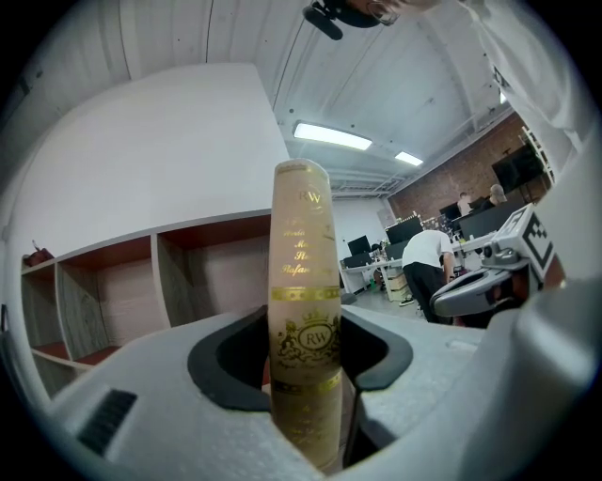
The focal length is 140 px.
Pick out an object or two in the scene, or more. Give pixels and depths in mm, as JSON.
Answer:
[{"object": "book", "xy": [307, 310], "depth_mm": 78}]

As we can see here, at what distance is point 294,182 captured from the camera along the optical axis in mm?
102

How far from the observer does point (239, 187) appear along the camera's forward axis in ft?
1.230

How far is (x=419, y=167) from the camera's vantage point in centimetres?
354.9

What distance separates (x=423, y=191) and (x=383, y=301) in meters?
3.915

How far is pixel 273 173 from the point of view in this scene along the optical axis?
43.0cm

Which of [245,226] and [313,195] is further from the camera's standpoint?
[245,226]

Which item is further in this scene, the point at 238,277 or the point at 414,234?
the point at 414,234

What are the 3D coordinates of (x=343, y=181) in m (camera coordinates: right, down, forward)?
(1.096, -1.499, 3.514)

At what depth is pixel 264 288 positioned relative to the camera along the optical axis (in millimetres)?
325

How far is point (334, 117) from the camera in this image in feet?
5.457

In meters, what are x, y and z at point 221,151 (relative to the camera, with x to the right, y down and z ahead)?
(-0.262, -0.284, 0.384)

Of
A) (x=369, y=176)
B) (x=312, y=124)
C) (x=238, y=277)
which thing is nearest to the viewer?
(x=238, y=277)

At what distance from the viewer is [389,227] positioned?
7.244 ft

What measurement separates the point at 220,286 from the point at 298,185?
0.302m

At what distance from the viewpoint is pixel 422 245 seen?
107.3 cm

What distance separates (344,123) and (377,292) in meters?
3.488

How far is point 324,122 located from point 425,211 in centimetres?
439.6
